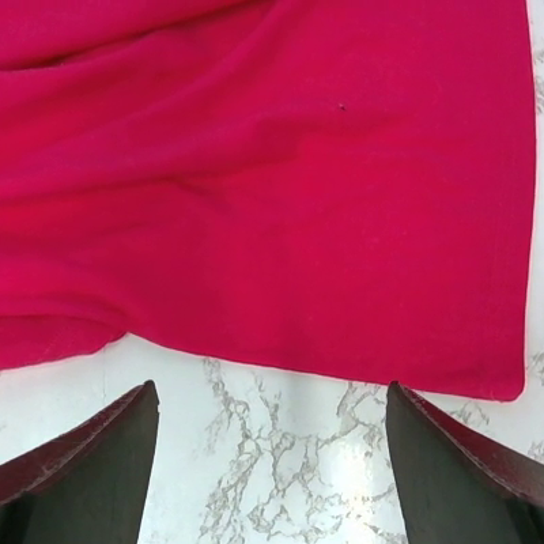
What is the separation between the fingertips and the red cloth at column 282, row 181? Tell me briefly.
Close to 18.4 centimetres.

